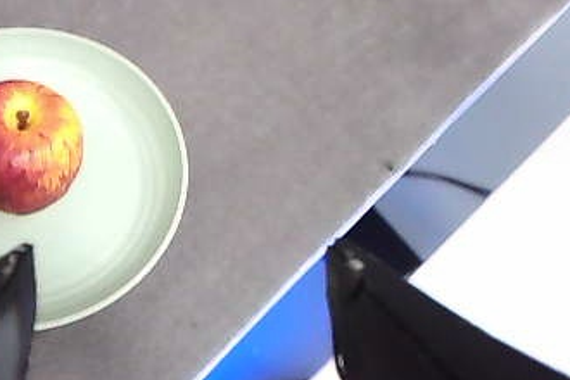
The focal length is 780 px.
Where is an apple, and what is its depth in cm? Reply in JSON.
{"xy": [18, 130], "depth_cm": 43.4}
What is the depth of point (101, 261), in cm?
46.2
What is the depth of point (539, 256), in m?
0.51
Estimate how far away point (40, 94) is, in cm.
45.1
